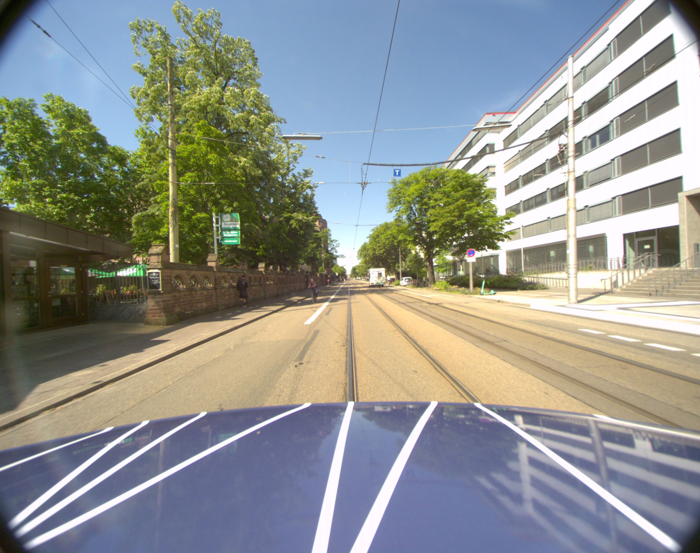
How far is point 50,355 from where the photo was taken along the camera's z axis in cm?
572

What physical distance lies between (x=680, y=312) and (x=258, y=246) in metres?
33.5

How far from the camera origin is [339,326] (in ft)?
28.1

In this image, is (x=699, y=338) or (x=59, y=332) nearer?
(x=699, y=338)

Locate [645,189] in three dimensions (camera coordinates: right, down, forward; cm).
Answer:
(2103, -641, 1755)

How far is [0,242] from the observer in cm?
567

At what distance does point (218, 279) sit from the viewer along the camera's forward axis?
12228 millimetres

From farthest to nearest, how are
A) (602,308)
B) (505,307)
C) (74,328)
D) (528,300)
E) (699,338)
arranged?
(528,300) > (505,307) > (602,308) > (74,328) > (699,338)

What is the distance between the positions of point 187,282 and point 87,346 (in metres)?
4.00

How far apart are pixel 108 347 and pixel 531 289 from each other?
24127mm

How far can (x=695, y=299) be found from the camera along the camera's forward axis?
34.4 feet

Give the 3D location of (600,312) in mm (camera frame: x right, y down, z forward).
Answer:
(8975, 1189, 8862)

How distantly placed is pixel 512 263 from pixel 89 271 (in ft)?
126

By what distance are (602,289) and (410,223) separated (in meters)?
17.7

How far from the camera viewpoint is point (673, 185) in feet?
52.7

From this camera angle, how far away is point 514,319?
861 centimetres

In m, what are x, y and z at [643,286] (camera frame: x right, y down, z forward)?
(15.29, 0.39, 12.88)

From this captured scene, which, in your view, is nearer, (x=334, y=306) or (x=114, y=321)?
(x=114, y=321)

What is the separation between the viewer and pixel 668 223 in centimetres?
1635

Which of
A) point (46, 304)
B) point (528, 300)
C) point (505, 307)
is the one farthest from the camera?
point (528, 300)

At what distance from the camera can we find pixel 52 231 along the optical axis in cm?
662

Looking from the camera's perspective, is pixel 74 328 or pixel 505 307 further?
pixel 505 307

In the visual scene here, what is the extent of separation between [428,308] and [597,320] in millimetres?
5924
